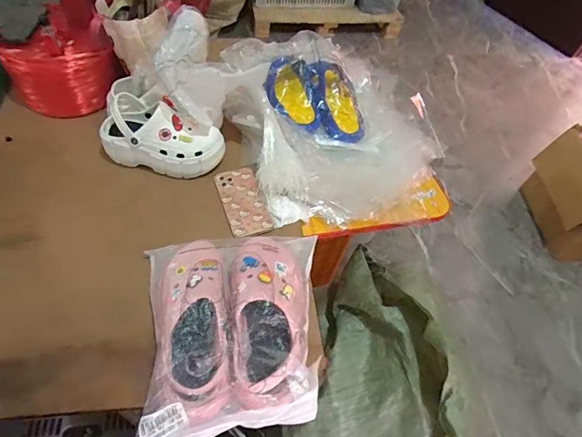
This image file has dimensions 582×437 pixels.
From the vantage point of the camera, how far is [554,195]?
1518 mm

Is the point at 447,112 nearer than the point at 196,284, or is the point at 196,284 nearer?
the point at 196,284

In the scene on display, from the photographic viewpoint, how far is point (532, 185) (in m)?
1.707

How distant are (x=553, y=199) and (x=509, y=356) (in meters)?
0.603

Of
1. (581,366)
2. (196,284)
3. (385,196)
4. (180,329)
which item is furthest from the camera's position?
(581,366)

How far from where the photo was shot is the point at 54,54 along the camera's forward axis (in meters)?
0.763

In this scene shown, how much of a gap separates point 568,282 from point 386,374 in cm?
106.6

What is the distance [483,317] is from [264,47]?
1.136 meters

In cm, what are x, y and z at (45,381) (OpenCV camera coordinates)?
(-35.4, 23.5, 53.4)

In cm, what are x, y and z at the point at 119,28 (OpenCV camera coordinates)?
(-34.3, -37.7, 75.0)

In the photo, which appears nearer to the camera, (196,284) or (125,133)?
(196,284)

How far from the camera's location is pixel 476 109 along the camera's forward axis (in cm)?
199.1

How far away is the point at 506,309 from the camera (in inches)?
55.79

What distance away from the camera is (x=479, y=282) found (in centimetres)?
147.9

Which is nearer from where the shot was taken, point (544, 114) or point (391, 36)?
point (544, 114)

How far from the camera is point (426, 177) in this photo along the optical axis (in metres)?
0.873

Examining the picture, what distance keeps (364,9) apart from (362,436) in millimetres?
2176

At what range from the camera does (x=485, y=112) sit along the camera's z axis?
6.529 feet

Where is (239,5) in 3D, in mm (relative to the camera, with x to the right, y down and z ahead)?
(-282, -1146, 2095)

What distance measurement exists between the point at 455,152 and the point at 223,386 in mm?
1647

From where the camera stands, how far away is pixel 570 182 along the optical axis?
4.825 ft

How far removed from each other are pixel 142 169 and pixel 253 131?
243mm

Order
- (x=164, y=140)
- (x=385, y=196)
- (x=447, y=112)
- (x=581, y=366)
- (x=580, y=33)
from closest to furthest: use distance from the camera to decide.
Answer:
(x=164, y=140) → (x=385, y=196) → (x=581, y=366) → (x=447, y=112) → (x=580, y=33)
